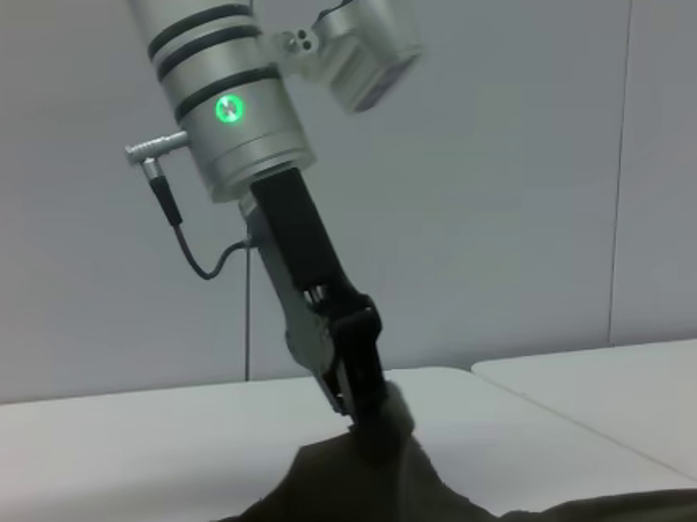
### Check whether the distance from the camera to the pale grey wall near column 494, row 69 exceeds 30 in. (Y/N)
Y

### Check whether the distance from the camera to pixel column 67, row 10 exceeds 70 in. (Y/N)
N

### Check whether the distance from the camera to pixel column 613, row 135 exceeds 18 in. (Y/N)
Y

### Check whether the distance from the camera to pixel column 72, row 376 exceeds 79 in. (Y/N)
N

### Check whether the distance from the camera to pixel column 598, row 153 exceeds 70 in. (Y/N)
N

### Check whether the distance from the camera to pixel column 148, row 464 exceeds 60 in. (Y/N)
N

